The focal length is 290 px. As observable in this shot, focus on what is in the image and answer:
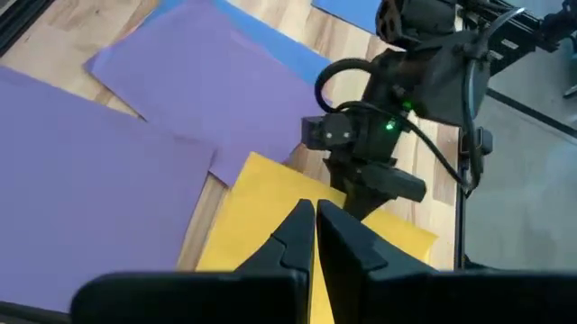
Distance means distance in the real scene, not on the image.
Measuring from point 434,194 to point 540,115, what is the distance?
86.80 inches

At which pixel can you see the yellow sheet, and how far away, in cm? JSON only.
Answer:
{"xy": [252, 213], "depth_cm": 40.4}

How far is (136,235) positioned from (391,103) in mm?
337

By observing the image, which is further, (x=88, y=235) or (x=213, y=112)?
(x=213, y=112)

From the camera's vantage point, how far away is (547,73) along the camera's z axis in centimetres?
226.8

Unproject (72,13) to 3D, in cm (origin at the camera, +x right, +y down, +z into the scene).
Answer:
(-32.6, -22.8, 43.3)

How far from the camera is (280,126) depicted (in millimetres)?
469

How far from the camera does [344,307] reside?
7.2 centimetres

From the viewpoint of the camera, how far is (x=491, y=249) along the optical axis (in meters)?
1.525

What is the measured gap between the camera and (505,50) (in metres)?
0.824

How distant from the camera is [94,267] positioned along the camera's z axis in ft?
1.078

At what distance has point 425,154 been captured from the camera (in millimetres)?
539

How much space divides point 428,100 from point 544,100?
2613 millimetres

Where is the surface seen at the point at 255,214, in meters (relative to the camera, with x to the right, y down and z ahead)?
(-0.048, 0.069, 0.404)

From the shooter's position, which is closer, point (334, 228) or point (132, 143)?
point (334, 228)

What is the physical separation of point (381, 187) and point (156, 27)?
42.7 centimetres

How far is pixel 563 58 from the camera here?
2.406m
